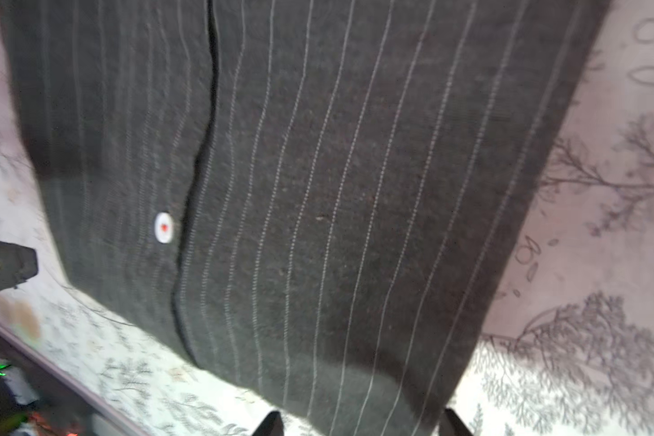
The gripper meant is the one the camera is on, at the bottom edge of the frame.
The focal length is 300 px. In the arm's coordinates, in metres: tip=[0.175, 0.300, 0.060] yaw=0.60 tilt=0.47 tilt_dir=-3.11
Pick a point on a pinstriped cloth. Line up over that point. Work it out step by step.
Pinstriped cloth: pixel (335, 132)
Spot straight below the gripper: (391, 368)
Offset right in the image ~ -0.017 m
Offset up in the image ~ 0.087 m
Image right, in the arm's axes = (cos(yaw), sin(yaw)) = (cos(0.60), sin(0.60)) = (0.825, 0.565)
Image up, in the arm's axes = (-sin(yaw), cos(yaw)) = (-0.565, 0.825)
Move = offset right * image right + offset up * image up = -0.017 * (0.825, 0.565) + 0.087 * (-0.565, 0.825) = (-0.063, 0.062) m
New position = tip + move = (0.175, 0.300) + (-0.063, 0.062) = (0.112, 0.362) m
Length of the move = sqrt((-0.063)**2 + 0.062**2) = 0.088 m
Lined up before moving (within 0.02 m)? 0.088 >= 0.02, so no
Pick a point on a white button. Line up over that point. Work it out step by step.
White button: pixel (164, 228)
Spot straight below the gripper: (391, 368)
Offset right in the image ~ -0.105 m
Offset up in the image ~ 0.052 m
Image right, in the arm's axes = (cos(yaw), sin(yaw)) = (cos(0.60), sin(0.60)) = (0.825, 0.565)
Image up, in the arm's axes = (-sin(yaw), cos(yaw)) = (-0.565, 0.825)
Move = offset right * image right + offset up * image up = -0.105 * (0.825, 0.565) + 0.052 * (-0.565, 0.825) = (-0.116, -0.016) m
New position = tip + move = (0.175, 0.300) + (-0.116, -0.016) = (0.059, 0.284) m
Length of the move = sqrt((-0.116)**2 + (-0.016)**2) = 0.117 m
Lined up before moving (within 0.02 m)? 0.117 >= 0.02, so no
